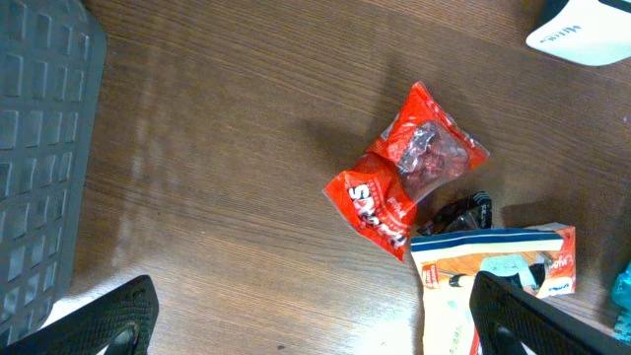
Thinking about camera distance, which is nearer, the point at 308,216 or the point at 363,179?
the point at 363,179

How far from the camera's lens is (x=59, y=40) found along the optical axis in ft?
0.82

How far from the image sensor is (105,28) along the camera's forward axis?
31.9cm

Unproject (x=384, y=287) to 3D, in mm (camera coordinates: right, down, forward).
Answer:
(77, 124, 364)

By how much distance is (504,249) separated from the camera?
283 mm

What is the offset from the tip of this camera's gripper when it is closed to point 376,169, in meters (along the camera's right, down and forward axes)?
(0.058, -0.042, 0.211)

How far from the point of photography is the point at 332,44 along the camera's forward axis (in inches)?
12.77

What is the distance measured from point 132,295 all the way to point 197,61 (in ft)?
0.96

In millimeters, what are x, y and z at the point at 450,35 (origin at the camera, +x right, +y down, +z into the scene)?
(137, -145, 325)

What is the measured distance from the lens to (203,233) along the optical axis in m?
0.35

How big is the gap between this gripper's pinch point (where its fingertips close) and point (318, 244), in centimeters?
26.3

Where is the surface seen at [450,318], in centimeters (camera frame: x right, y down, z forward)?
(14.9, 15.6, 35.5)

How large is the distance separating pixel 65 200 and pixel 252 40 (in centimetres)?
24.1

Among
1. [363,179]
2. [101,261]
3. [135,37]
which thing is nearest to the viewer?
[363,179]

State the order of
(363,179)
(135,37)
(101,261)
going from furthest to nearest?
(101,261) → (135,37) → (363,179)

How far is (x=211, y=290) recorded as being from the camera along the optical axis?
36.1cm

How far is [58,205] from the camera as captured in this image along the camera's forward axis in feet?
0.96

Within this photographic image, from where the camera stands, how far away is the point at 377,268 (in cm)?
36.1

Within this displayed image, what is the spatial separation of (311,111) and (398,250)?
16.7cm

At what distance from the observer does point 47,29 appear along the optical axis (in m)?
0.23

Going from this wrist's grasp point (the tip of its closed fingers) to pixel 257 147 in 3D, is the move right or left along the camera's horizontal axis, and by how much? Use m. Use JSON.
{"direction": "left", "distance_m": 0.061}

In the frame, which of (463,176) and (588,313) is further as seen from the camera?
(588,313)

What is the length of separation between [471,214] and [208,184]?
27.6 cm

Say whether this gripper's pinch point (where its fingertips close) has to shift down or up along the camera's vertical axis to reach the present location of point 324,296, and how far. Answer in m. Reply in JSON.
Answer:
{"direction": "down", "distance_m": 0.101}

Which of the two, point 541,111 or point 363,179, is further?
point 541,111

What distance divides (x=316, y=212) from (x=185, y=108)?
0.17m

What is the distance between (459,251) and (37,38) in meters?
0.37
